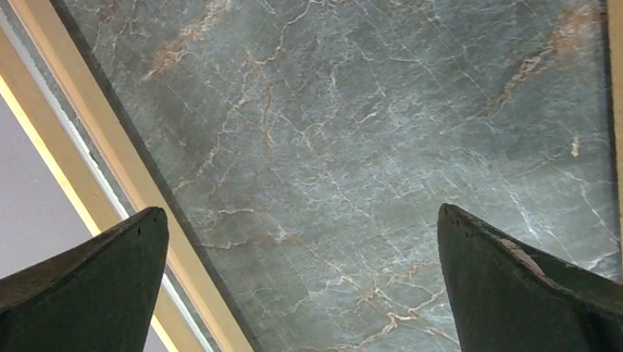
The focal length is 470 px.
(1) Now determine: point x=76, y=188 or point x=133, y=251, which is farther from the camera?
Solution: point x=76, y=188
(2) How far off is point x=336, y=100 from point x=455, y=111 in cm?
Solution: about 4.5 centimetres
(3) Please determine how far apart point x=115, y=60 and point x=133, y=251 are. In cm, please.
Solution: about 14.7 centimetres
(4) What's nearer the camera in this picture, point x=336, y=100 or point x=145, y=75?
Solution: point x=336, y=100
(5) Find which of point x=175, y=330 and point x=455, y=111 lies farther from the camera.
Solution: point x=175, y=330
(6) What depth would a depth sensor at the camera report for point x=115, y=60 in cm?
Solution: about 23.1 centimetres
